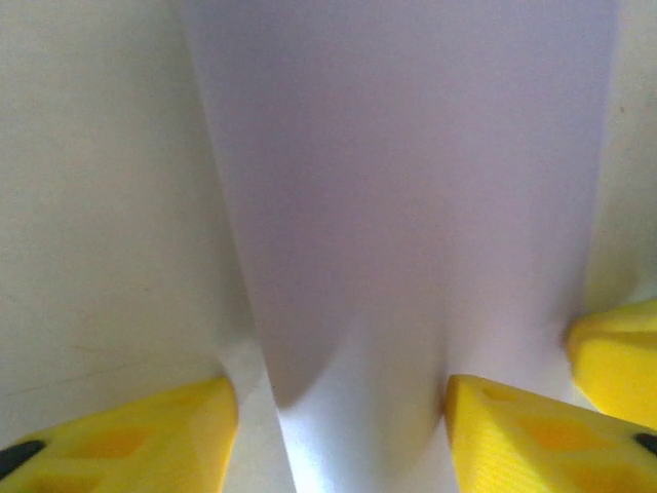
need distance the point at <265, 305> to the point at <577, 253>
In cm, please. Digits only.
9.1
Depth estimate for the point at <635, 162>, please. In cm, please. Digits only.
11.1
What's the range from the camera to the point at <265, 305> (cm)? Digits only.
8.5
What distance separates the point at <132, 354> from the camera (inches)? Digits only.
3.2
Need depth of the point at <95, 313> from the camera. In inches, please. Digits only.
3.0
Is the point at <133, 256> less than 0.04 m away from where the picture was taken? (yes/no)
No
